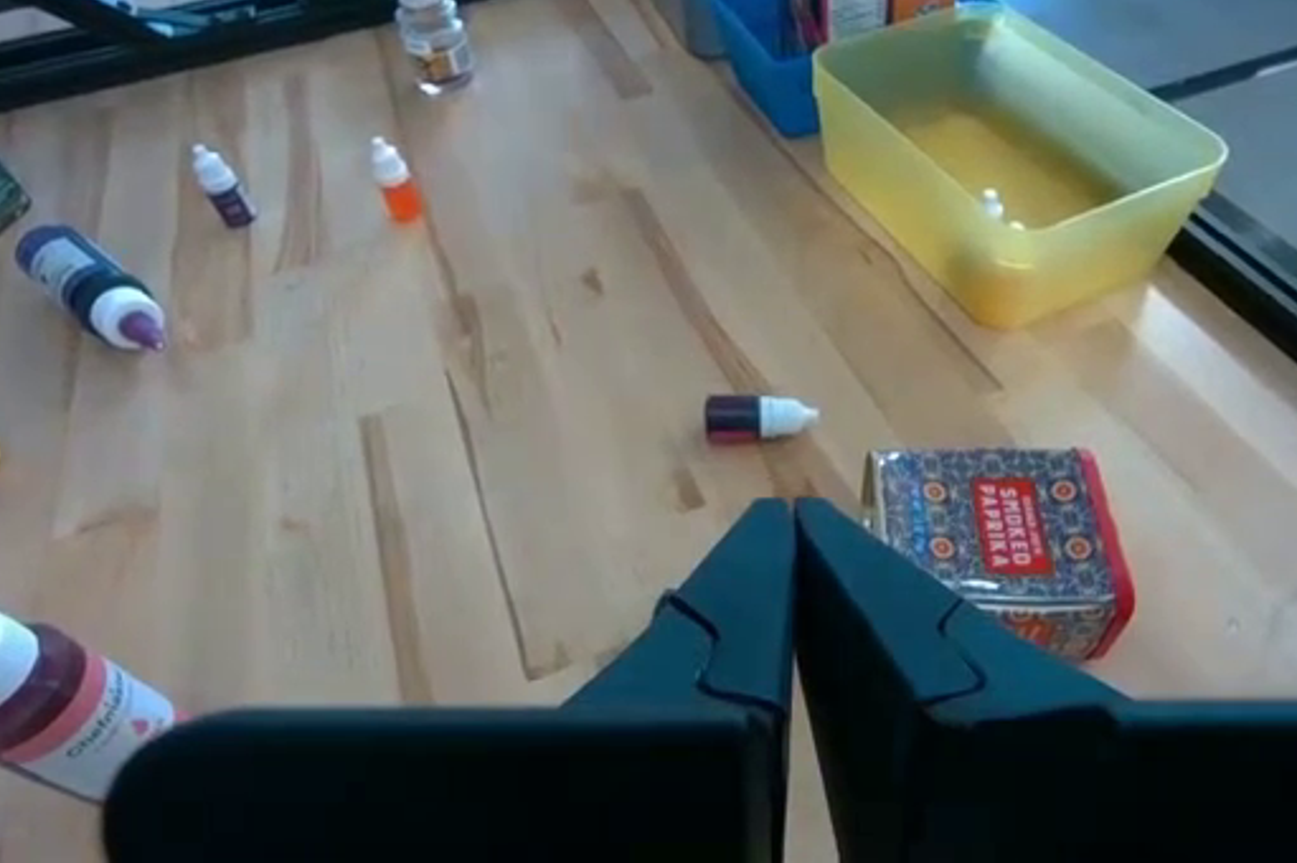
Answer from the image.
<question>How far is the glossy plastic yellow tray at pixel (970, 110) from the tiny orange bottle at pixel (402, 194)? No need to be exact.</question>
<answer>342 mm</answer>
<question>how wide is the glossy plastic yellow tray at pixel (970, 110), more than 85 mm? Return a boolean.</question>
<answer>true</answer>
